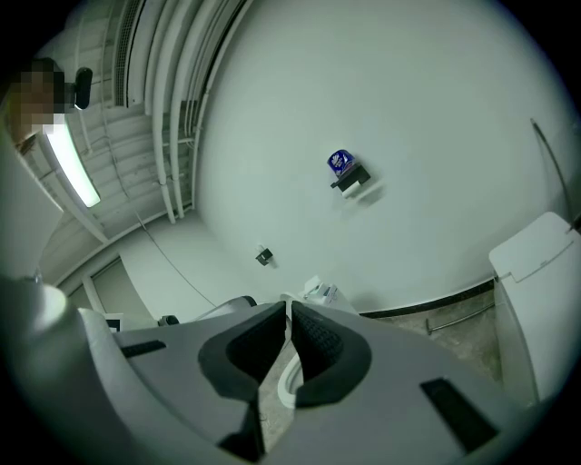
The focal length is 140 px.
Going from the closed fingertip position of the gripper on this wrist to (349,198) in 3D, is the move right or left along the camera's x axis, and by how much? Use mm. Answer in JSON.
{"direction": "right", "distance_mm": 336}

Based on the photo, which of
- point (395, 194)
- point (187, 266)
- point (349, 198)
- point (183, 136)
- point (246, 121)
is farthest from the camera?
point (187, 266)

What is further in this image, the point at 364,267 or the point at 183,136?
the point at 183,136

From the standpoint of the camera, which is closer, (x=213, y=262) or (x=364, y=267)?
(x=364, y=267)

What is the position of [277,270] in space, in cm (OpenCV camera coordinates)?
(-14.0, 41.0, 151.0)

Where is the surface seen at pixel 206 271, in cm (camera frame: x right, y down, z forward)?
(-132.1, 59.2, 194.7)

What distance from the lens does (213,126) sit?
1.032 m

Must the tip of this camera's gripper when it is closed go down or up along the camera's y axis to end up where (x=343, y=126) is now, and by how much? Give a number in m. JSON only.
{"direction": "up", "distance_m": 0.579}

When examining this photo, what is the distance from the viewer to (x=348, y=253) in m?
0.882

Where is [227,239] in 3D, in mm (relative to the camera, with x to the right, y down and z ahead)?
(-929, 82, 1940)

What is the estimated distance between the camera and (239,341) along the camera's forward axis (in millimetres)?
58

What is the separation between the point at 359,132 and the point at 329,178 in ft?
0.948

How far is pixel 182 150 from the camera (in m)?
1.412

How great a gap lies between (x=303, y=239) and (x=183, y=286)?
1934 mm

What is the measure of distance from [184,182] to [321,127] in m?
2.283

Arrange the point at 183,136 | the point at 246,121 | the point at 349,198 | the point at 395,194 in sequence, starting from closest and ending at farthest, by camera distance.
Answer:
1. the point at 395,194
2. the point at 349,198
3. the point at 246,121
4. the point at 183,136

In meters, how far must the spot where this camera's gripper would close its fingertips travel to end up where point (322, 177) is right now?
0.767

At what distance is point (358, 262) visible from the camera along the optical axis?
86.4cm

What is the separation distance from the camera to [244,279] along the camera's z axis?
2.206 metres

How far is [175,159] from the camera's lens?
113.7 cm

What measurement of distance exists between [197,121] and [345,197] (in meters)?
1.596

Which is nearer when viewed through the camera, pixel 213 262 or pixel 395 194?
pixel 395 194

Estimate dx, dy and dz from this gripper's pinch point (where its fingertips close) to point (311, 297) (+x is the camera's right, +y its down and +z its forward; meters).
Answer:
(0.128, 0.296, 0.602)

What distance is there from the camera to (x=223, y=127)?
0.970m

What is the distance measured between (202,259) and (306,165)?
6.919 feet

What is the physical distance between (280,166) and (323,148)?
318mm

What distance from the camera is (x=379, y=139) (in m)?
0.486
